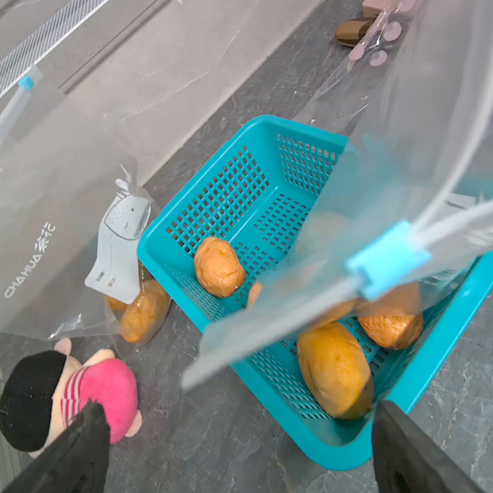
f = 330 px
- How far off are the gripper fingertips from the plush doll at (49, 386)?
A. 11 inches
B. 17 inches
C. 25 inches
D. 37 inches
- B
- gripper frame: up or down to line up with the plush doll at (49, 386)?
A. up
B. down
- B
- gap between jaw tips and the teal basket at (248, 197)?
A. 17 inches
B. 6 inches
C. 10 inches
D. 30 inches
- A
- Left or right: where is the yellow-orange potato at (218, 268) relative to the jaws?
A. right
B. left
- B
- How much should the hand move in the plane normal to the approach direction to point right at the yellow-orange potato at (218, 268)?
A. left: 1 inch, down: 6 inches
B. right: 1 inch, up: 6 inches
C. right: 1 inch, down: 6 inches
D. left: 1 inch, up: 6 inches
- A
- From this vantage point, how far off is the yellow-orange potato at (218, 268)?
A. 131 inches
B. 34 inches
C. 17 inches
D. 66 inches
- C
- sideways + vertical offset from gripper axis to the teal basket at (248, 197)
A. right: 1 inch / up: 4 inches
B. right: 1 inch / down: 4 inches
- B
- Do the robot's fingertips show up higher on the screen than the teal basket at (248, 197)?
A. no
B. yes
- A
